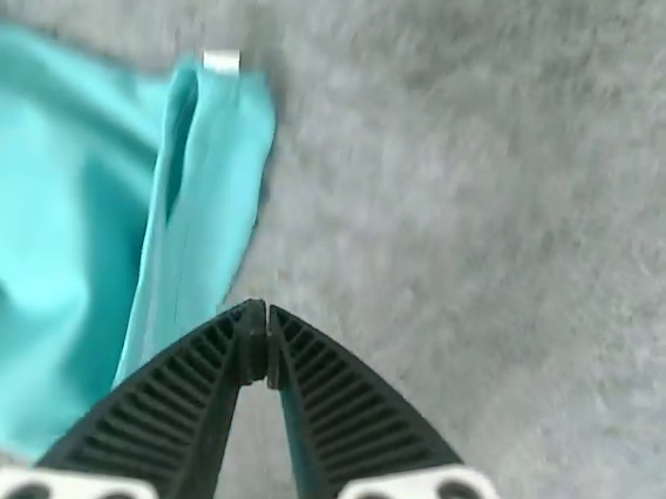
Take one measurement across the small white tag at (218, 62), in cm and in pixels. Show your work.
Physical size ≈ 1.4 cm
Endpoints: (203, 62), (239, 62)
Size in the image = 239 − 203 = 36 px
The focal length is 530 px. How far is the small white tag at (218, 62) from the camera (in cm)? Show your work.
Depth = focal length × physical size ÷ size in the image = 530 × 1.4 ÷ 36 = 20.6 cm
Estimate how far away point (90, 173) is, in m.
0.193
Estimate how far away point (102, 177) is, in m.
0.196
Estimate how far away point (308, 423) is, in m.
0.090
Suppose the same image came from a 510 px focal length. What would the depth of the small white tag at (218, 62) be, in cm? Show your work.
Depth = focal length × physical size ÷ size in the image = 510 × 1.4 ÷ 36 = 19.8 cm
